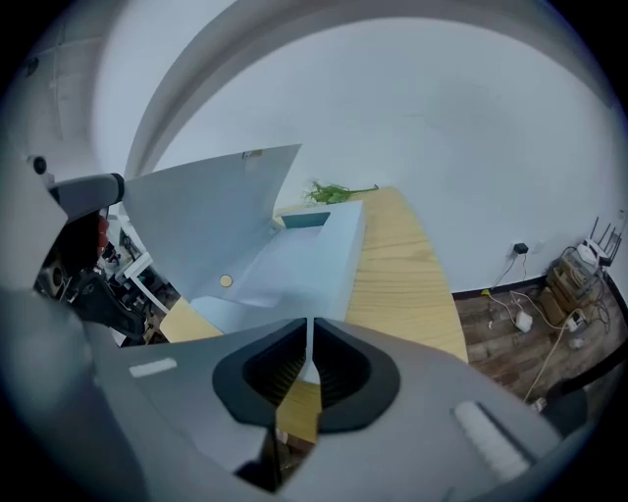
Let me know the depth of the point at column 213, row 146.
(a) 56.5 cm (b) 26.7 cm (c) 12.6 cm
a
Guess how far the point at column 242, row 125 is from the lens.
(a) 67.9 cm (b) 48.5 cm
b
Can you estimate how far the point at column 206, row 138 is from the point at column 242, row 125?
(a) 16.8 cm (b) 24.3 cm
b
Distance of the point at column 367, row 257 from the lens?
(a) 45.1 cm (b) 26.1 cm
b
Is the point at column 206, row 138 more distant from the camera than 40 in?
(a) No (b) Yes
a
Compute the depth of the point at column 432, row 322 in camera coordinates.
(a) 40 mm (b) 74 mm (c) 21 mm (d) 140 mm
d
